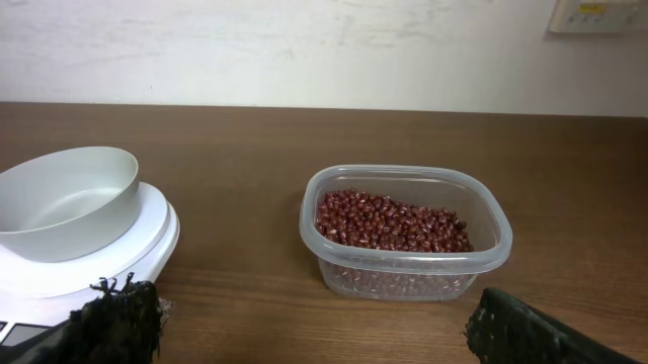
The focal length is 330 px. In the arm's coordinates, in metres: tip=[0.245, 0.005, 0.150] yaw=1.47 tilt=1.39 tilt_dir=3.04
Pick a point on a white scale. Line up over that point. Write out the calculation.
White scale: pixel (46, 291)
Where the gripper would land: below the image
Gap right in the image ~ -0.212 m
Gap up in the image ~ 0.096 m
Image right, in the arm's axes = (cos(yaw), sin(yaw)) = (cos(1.47), sin(1.47)) = (0.101, 0.995)
Image up, in the arm's axes = (-sin(yaw), cos(yaw)) = (-0.995, 0.101)
Move = gap right * image right + gap up * image up = -0.212 * (0.101, 0.995) + 0.096 * (-0.995, 0.101) = (-0.117, -0.201) m
Target = tip + move = (0.245, 0.005) + (-0.117, -0.201) = (0.128, -0.196) m
Distance to move = sqrt((-0.117)**2 + (-0.201)**2) = 0.233 m
Already lined up (within 0.02 m)? 0.233 >= 0.02, so no
